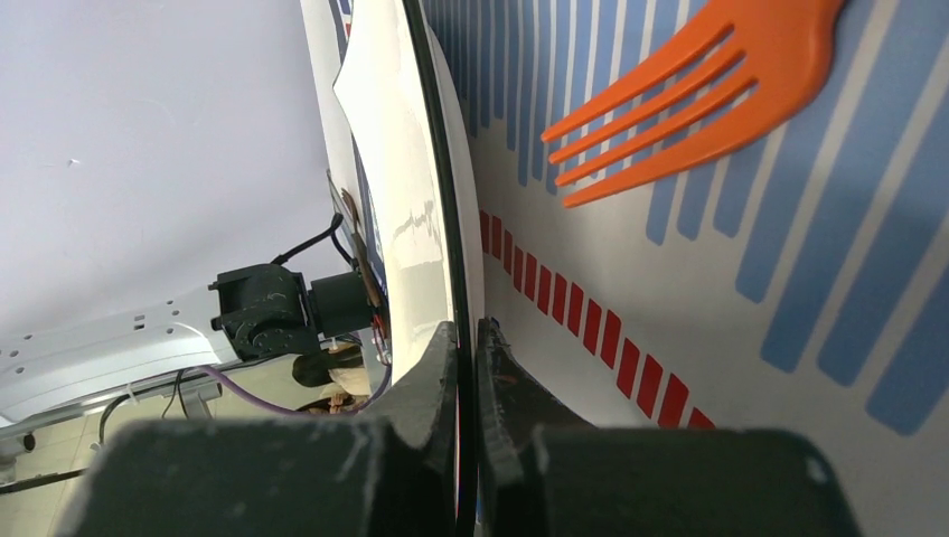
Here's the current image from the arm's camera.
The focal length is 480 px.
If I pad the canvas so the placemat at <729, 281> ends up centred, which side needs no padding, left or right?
left
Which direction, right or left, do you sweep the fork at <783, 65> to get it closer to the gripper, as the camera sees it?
left
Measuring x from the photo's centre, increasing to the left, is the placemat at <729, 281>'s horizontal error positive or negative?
negative
